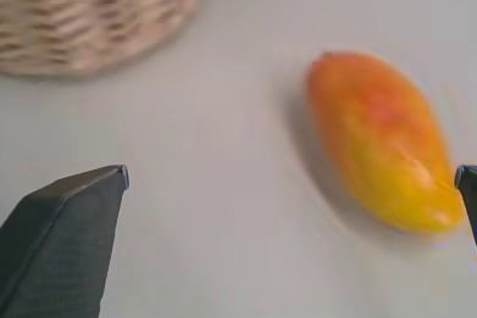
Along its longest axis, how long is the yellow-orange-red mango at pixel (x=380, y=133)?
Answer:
96 mm.
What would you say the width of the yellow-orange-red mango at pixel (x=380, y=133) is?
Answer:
53 mm.
